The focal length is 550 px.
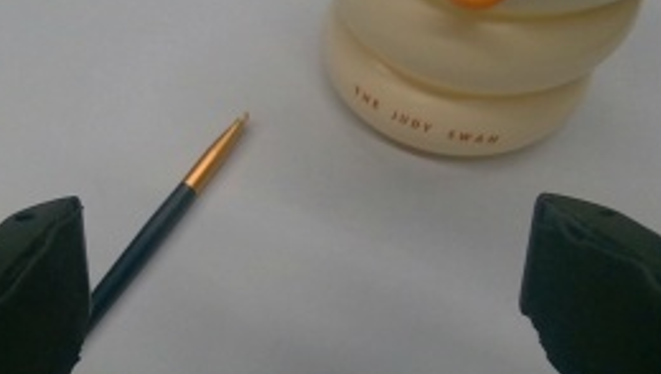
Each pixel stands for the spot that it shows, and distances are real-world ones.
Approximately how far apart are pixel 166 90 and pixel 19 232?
15.8 cm

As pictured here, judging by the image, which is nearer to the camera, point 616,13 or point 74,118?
point 616,13

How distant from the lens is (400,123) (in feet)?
0.66

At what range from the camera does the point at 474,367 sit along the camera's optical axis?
174mm

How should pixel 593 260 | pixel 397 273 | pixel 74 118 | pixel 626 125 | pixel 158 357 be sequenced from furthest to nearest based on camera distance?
pixel 626 125 → pixel 74 118 → pixel 397 273 → pixel 158 357 → pixel 593 260

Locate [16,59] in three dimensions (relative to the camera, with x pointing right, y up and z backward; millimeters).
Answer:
(-137, 56, -226)

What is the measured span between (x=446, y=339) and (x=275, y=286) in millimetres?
56

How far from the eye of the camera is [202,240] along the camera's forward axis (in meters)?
0.19

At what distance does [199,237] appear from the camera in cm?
18.8

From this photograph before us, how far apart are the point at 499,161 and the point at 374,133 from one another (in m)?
0.05

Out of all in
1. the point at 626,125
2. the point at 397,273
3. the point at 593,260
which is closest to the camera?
the point at 593,260

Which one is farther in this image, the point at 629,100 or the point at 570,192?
the point at 629,100

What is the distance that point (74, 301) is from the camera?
8.3 cm

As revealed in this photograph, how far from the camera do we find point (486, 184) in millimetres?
213

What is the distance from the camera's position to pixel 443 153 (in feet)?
0.71

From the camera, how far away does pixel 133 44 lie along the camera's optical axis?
0.778ft

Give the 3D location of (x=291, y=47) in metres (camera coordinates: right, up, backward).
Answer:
(-0.018, 0.062, -0.244)

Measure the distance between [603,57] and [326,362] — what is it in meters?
0.13

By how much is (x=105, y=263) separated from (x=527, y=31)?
5.88 inches

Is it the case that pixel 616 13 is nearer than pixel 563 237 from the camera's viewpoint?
No

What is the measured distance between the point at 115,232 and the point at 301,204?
6.6 cm

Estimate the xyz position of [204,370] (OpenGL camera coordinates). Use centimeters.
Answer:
(-3.8, -5.6, -16.4)

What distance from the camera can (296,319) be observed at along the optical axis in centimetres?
17.6
